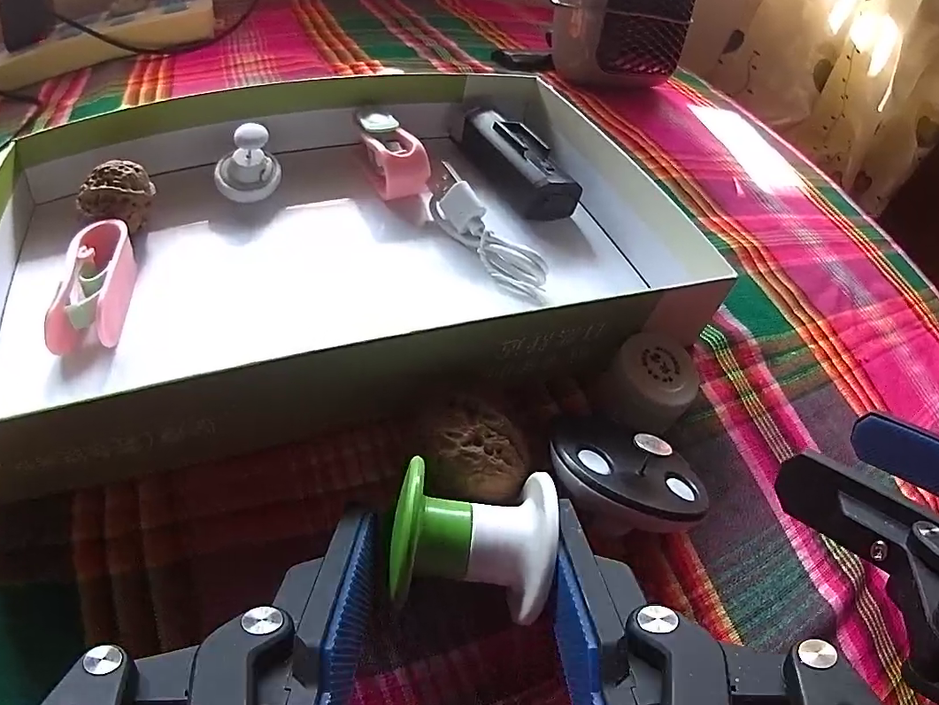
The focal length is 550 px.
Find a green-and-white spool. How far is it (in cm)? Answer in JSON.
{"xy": [470, 555], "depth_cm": 10.5}
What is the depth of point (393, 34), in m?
0.35
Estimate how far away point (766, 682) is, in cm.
6.4
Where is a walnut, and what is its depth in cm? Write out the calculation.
Pixel: (474, 447)
Opposite edges: (422, 456), (528, 443)
Size in pixels = sqrt((528 - 422)^2 + (456 - 443)^2) = 107 px
Actual size: about 2.5 cm
Distance from the camera = focal length * actual size / size in pixels = 550 * 2.5 / 107 = 12.9 cm
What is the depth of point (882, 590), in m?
0.14
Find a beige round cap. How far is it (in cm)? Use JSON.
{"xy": [650, 378], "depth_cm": 14.9}
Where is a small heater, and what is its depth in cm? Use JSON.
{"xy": [623, 6], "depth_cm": 28.2}
